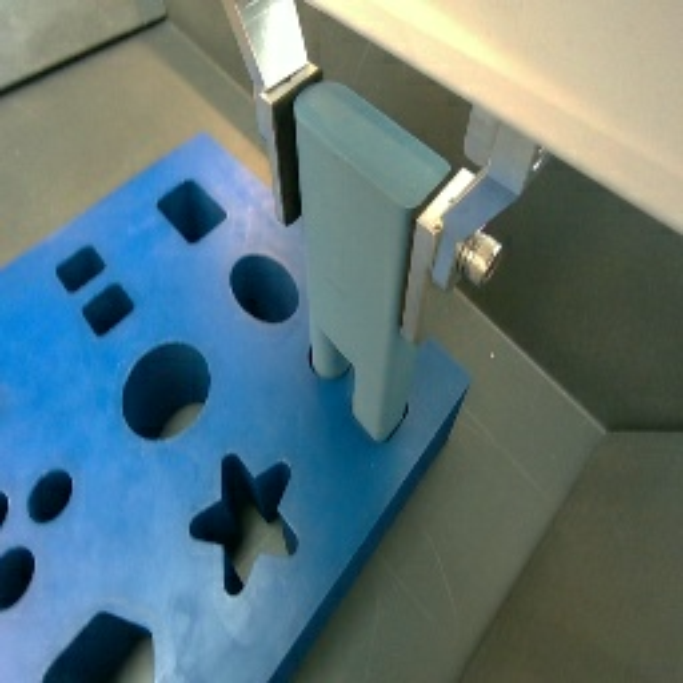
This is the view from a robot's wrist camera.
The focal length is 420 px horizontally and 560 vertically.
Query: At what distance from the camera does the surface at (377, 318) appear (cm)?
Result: Somewhere near 14.1cm.
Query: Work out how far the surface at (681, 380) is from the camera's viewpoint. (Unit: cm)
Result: Approximately 22.3cm.
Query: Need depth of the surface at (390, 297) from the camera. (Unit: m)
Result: Maybe 0.130m.
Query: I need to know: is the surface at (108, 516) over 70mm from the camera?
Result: yes
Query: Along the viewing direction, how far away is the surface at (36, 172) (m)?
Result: 0.364m, roughly.
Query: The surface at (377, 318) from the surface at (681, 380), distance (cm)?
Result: It comes to 19.3cm.
